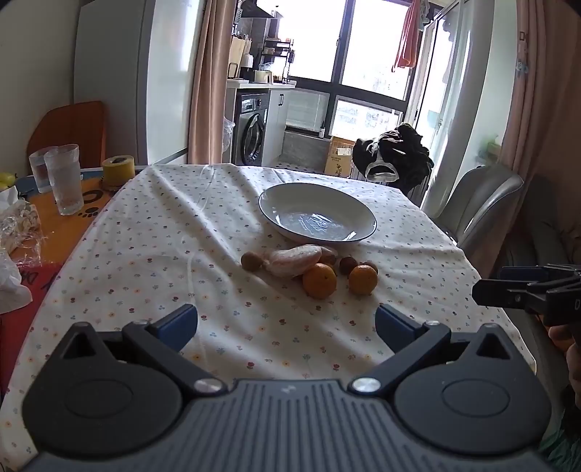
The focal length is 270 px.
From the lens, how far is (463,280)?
0.415m

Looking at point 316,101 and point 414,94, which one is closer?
point 414,94

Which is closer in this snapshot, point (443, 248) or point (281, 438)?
point (281, 438)

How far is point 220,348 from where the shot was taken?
0.254 m

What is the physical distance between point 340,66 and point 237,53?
142.0 centimetres

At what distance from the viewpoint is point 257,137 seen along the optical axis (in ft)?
6.877

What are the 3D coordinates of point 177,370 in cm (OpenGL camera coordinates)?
(-3.0, -3.5, -6.4)

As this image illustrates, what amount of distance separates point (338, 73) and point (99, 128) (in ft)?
8.199

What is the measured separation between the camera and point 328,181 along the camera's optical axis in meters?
0.695

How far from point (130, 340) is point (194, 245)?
0.320m

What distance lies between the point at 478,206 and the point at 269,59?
2.601m

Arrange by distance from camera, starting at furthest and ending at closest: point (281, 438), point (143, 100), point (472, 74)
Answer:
1. point (472, 74)
2. point (143, 100)
3. point (281, 438)

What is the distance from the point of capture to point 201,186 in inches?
21.89

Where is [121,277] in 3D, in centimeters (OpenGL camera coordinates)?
(-21.8, -4.6, -30.4)

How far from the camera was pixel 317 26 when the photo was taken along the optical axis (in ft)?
7.367

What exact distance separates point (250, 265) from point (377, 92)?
2855mm

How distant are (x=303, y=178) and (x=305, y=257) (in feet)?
1.300

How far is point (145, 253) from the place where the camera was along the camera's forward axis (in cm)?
35.1

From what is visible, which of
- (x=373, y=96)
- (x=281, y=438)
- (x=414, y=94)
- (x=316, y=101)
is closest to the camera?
(x=281, y=438)

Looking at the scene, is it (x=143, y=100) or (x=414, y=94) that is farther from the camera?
(x=414, y=94)

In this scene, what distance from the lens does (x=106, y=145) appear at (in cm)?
96.4

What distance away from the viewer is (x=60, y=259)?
301 mm

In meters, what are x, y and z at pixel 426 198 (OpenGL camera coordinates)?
(0.818, 0.259, -1.419)
